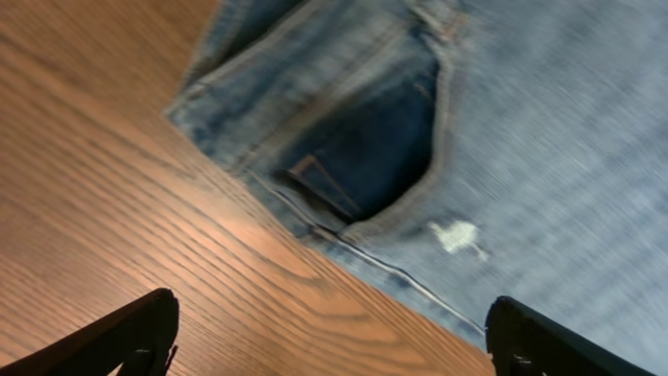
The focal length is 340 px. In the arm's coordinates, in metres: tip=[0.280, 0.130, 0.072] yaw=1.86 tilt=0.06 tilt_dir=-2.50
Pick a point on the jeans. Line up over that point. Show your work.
Jeans: at (439, 128)
Spot straight below the gripper: (336, 193)
Gap right in the picture: about 0.047 m
Gap up in the picture: about 0.034 m
Picture right, in the arm's axes = (cos(yaw), sin(yaw)) = (cos(1.86), sin(1.86)) = (-0.285, 0.958)
Picture up, in the arm's axes = (-sin(yaw), cos(yaw)) = (-0.958, -0.285)
Move = gap right * picture right + gap up * picture up = 0.047 * (-0.285, 0.958) + 0.034 * (-0.958, -0.285) = (-0.046, 0.035) m
New position = tip + move = (0.280, 0.130) + (-0.046, 0.035) = (0.234, 0.165) m
Length of the move = sqrt((-0.046)^2 + 0.035^2) = 0.058 m
Lined up already (within 0.02 m)? 0.058 >= 0.02, so no
